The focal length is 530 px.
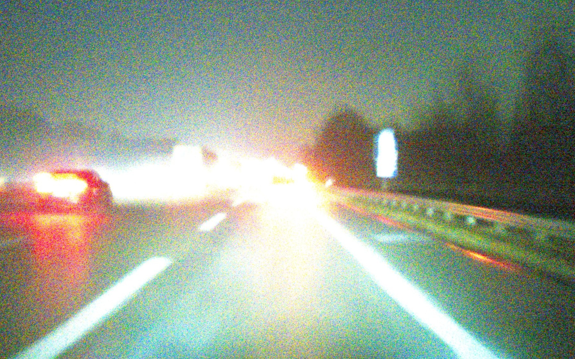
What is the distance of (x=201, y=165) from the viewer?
154 feet

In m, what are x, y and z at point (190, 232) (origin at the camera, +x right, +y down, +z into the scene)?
(-2.54, 1.32, 13.95)

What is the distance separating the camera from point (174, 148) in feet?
153

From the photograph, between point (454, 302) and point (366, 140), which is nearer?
point (454, 302)

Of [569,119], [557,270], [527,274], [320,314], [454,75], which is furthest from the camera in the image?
[454,75]

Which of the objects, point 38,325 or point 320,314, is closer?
point 38,325

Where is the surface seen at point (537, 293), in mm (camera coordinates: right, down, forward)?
(3385, 1476, 7231)

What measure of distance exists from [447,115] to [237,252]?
1804cm

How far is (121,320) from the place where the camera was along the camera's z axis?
18.7 ft

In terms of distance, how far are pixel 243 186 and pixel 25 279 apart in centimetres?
5338

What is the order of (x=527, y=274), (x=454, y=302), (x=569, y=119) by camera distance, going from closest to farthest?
(x=454, y=302) < (x=527, y=274) < (x=569, y=119)

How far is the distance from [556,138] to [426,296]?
444 inches

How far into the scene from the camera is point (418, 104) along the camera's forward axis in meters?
31.5

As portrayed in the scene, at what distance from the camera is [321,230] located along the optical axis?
1459cm

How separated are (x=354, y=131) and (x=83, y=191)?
17740 mm

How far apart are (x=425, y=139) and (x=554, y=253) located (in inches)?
846

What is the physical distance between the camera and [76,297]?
21.5ft

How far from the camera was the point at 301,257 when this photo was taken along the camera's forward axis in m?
10.1

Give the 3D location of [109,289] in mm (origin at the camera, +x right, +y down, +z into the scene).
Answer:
(-2345, 1383, 7011)

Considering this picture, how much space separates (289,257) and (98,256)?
3.53 metres

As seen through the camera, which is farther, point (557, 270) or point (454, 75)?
point (454, 75)

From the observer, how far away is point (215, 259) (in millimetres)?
9635

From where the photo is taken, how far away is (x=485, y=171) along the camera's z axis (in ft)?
71.8
